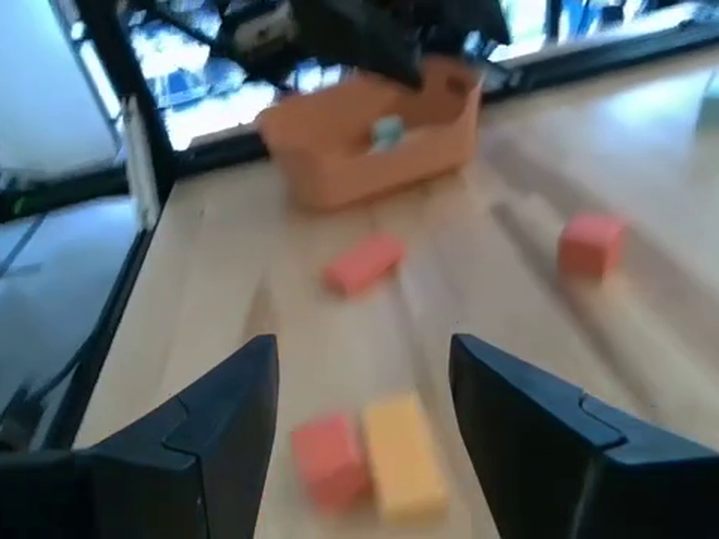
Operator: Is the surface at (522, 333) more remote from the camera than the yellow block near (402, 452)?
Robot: Yes
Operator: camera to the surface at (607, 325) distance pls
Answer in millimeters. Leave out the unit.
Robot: 298
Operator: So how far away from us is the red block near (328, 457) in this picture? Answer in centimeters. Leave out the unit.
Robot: 22.2
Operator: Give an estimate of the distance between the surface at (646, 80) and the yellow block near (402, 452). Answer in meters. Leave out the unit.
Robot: 0.557
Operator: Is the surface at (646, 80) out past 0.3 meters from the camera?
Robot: Yes
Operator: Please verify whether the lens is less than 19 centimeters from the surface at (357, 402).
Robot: No
